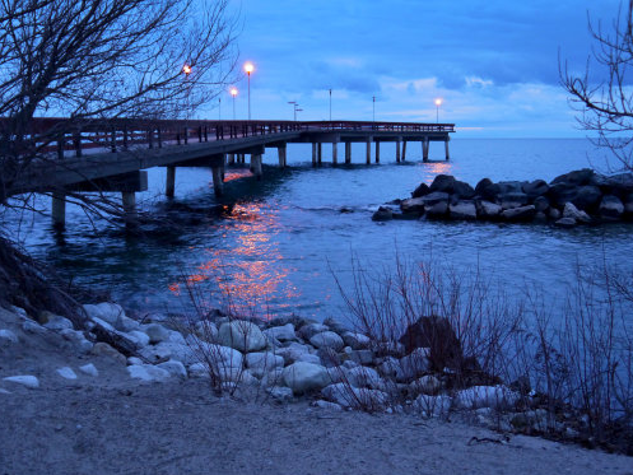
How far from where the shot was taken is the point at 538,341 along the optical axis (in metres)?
9.73

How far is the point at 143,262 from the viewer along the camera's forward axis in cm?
1745

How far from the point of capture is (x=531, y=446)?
4.59m

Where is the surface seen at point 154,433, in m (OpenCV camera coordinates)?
(-1.11, 1.35, 4.28)

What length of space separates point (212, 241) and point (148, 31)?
12.8 metres

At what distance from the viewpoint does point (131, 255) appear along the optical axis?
18.6 metres

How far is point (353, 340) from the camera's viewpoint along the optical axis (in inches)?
370

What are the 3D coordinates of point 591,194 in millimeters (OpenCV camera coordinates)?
(11822, -1863, 27126)

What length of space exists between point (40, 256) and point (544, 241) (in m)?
16.3

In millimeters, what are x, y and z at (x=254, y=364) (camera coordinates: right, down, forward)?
(-756, 1542, 7560)

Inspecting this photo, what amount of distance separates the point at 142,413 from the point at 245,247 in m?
15.5

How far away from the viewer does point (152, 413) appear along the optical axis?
183 inches

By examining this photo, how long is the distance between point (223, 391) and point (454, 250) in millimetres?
15250

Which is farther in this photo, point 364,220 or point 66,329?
point 364,220

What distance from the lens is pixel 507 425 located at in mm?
5455

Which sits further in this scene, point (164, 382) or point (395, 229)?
point (395, 229)

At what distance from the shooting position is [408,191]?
42.8 metres

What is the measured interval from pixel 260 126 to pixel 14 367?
44649mm

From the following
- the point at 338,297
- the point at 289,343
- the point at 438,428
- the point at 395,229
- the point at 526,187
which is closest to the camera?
the point at 438,428

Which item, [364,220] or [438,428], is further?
[364,220]

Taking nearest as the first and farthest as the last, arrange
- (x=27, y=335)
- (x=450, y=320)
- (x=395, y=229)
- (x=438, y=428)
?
(x=438, y=428), (x=27, y=335), (x=450, y=320), (x=395, y=229)

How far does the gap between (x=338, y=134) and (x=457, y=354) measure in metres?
61.1

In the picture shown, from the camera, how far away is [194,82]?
31.2ft
